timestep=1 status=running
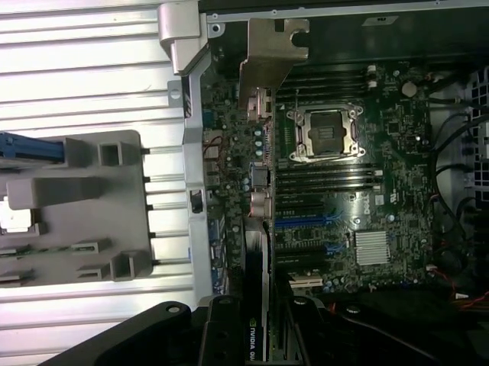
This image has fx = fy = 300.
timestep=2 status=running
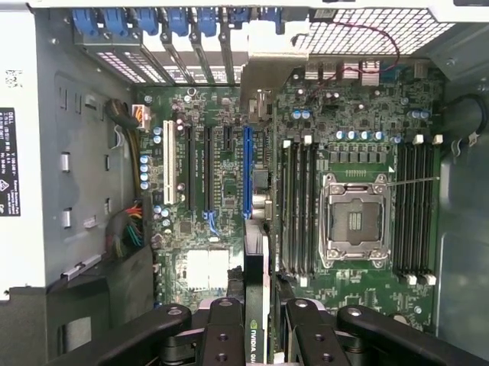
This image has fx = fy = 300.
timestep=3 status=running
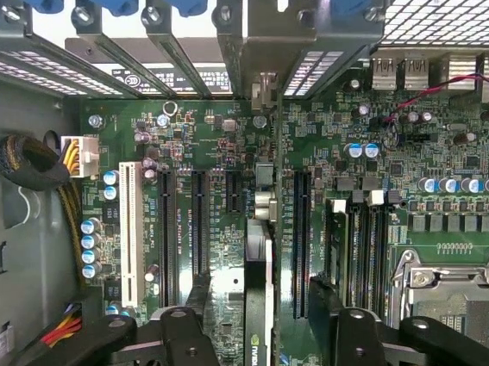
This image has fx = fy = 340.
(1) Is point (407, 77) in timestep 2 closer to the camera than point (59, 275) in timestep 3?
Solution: No.
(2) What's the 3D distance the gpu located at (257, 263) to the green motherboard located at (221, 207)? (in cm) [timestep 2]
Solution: 19.5
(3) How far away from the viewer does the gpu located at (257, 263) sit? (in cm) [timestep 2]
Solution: 13.1
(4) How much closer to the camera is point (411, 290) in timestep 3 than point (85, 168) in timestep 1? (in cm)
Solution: 21.1
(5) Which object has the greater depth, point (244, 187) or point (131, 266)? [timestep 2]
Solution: point (244, 187)
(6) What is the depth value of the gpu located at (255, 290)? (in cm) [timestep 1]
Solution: 13.6
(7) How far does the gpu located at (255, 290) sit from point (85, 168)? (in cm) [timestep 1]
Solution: 36.8
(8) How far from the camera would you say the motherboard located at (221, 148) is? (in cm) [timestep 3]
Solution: 20.6
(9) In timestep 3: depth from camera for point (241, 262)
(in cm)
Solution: 21.1
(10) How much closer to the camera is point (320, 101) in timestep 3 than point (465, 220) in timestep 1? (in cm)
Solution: 20.1
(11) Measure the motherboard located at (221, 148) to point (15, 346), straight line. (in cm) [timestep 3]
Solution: 14.5
